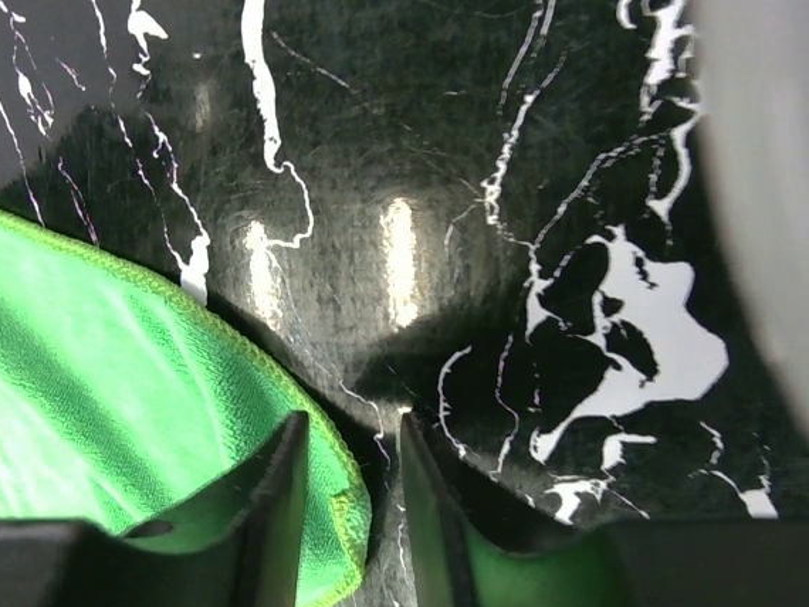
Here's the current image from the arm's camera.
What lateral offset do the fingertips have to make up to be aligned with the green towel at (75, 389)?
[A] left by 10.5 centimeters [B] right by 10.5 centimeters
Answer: [A] left by 10.5 centimeters
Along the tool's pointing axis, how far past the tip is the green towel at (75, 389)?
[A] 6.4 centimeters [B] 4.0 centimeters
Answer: [B] 4.0 centimeters
